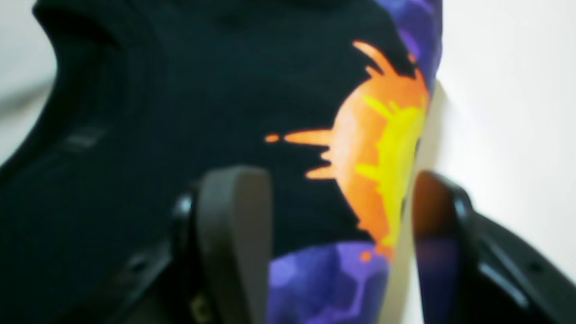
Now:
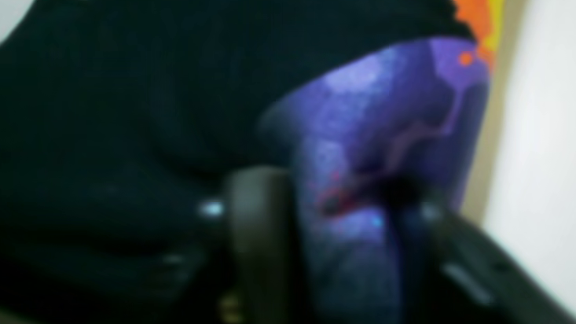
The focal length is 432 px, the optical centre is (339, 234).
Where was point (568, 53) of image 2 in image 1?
hidden
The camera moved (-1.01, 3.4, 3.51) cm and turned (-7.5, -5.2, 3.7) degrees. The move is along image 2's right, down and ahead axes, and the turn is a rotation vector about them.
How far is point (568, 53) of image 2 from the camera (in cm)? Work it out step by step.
In image 1: hidden, so can't triangulate
Depth ~ 15.1 cm
